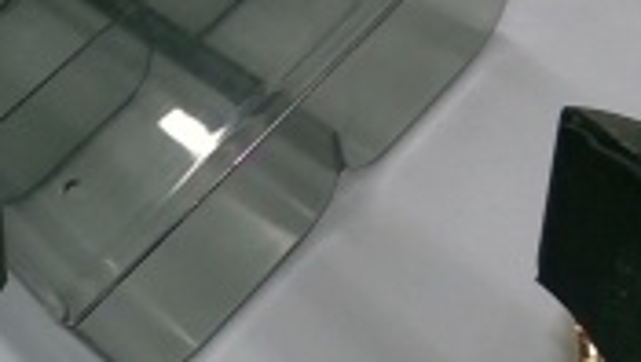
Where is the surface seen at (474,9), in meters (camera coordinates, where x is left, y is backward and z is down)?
(-0.033, -0.176, -0.038)

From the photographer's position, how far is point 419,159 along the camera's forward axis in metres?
0.182

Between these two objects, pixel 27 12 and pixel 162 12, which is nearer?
pixel 162 12

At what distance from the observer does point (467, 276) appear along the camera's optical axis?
16.6cm

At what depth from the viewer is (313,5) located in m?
0.206

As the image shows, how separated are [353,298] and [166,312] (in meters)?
0.040

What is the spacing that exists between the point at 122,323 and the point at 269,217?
3.9 cm

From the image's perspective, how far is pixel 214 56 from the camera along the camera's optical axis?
0.661 ft

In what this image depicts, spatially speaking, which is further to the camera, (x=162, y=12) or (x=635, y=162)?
(x=162, y=12)

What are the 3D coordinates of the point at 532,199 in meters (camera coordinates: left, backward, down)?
(-0.044, -0.173, 0.004)

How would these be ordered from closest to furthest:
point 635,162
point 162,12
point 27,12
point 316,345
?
point 635,162 < point 316,345 < point 162,12 < point 27,12

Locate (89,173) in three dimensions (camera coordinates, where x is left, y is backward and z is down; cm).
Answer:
(5.6, -18.8, -0.2)

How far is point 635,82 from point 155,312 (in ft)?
0.384

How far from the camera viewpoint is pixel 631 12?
0.194 m

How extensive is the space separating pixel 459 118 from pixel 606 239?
0.096 metres

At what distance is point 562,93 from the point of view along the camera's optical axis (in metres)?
0.186

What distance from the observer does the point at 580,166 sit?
0.310 feet

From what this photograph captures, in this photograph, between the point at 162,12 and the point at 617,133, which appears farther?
the point at 162,12

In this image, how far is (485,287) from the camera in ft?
0.539

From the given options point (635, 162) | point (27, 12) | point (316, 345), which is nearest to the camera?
point (635, 162)

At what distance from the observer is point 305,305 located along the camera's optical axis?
0.167m

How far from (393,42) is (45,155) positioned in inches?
3.52

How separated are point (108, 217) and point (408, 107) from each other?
73 millimetres
